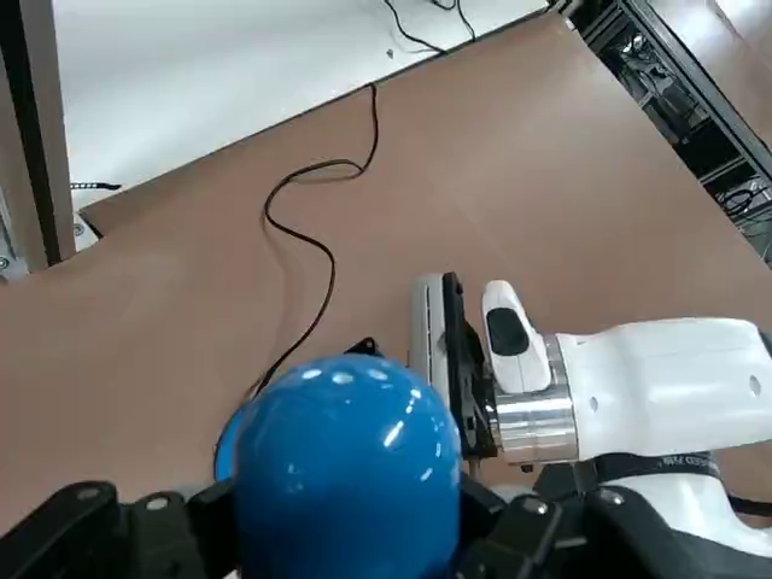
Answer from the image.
**Question:** Determine whether the blue lampshade at 344,466 is within 40mm of the end-effector fingertips.
**Answer:** no

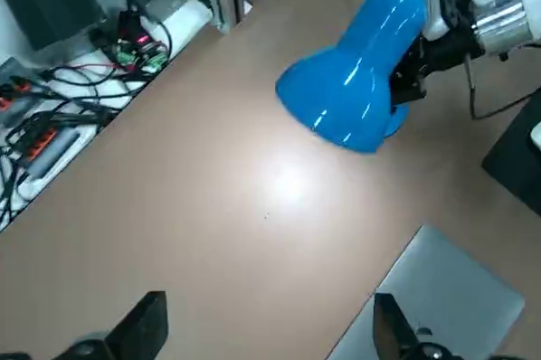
**Question:** Determine whether the untouched lampshade at 348,85 is within 100mm of the end-effector fingertips.
**Answer:** no

